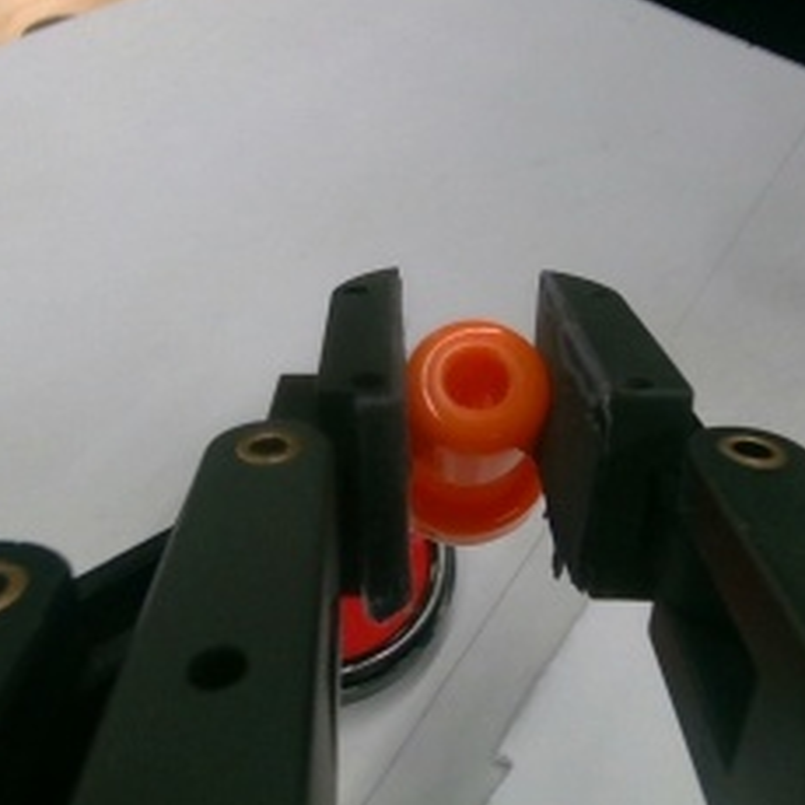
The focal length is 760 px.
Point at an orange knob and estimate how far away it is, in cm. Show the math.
Pixel: (474, 369)
Edge pixels: (477, 323), (477, 540)
Size in the image = 540 - 323 = 217 px
Physical size ~ 3.0 cm
Depth = focal length * physical size / size in the image = 760 * 3.0 / 217 = 10.5 cm
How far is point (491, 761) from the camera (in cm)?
16.9
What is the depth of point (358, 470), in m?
0.08
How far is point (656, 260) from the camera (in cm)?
29.6
